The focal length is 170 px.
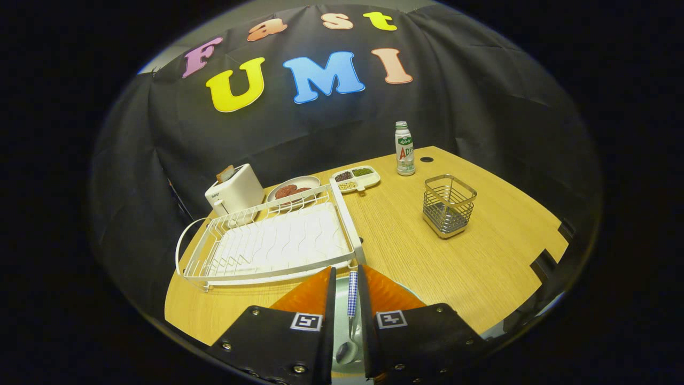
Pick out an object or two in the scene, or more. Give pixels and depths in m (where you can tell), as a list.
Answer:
- pale plate (341, 315)
- white wire dish rack (267, 246)
- small bottle (405, 149): 0.498 m
- white toaster (235, 190): 0.446 m
- small divided tray (355, 178): 0.575 m
- metal wire basket (447, 206)

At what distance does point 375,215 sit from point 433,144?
767mm

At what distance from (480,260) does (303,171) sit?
0.80 m

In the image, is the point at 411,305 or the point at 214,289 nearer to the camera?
the point at 411,305

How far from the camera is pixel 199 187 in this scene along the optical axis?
0.72 meters

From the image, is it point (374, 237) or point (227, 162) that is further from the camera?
point (227, 162)

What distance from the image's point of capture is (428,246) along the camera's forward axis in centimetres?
28.0

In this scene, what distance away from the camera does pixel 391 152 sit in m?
0.88

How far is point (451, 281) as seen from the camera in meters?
0.20

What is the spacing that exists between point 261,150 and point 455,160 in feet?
2.77

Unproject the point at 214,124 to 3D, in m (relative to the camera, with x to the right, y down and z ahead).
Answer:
(-0.649, -0.422, 0.592)

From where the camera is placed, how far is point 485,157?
69.5cm

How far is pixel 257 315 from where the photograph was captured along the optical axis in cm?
5.8

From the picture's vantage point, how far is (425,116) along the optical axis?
0.81m

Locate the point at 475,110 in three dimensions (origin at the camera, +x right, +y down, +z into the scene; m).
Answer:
(0.682, -0.538, 0.616)

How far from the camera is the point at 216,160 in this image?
685 mm

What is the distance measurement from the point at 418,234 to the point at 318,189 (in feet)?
0.91
